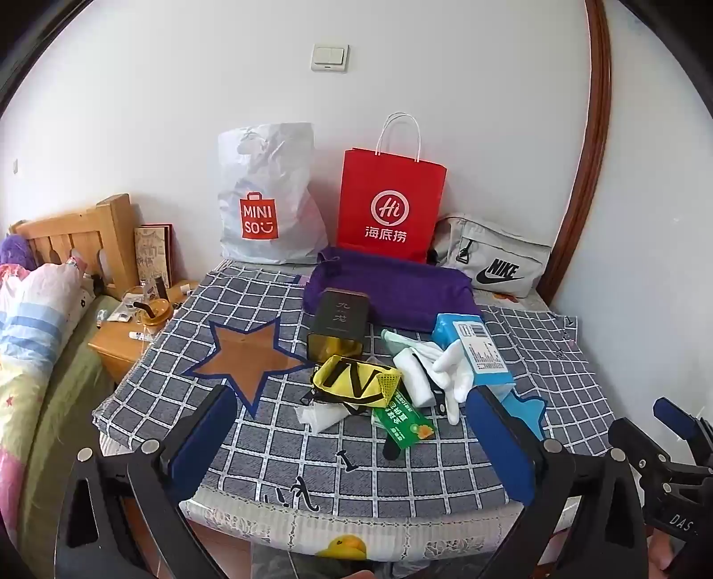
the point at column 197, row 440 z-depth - 7.2 centimeters
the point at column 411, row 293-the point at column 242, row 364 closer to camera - The point at column 242, row 364
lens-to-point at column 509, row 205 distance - 67.4 centimeters
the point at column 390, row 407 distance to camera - 32.9 centimeters
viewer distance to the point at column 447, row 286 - 62.5 centimeters
